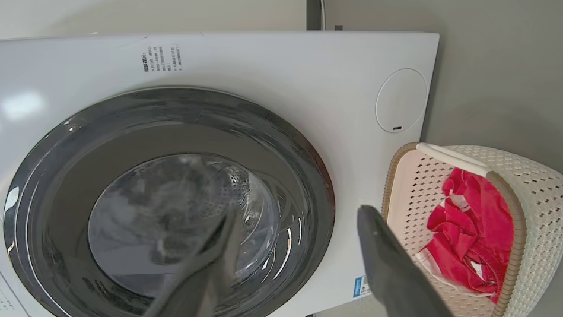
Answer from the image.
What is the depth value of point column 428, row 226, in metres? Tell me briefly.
Point column 428, row 226 sits about 0.534 metres away.
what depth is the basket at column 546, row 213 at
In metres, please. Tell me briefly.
The camera is 0.297 metres from the basket at column 546, row 213.
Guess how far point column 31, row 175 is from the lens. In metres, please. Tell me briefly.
Roughly 0.378 metres from the viewpoint.
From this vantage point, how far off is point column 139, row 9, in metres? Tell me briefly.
Its depth is about 0.827 metres.
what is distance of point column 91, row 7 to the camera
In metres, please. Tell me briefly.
I'd say 0.797 metres.
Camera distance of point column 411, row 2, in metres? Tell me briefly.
It's 0.578 metres away.
